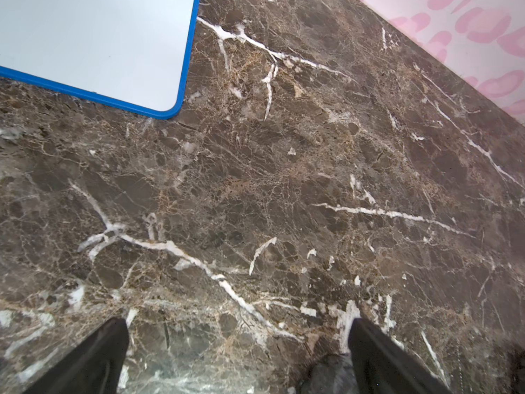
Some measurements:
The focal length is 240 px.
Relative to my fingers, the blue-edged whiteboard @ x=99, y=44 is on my left.
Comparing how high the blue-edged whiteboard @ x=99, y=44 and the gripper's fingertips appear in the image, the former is higher.
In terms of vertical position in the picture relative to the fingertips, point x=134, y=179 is further up.
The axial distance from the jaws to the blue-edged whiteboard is 0.177m.
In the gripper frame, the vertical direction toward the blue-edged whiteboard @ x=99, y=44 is up.
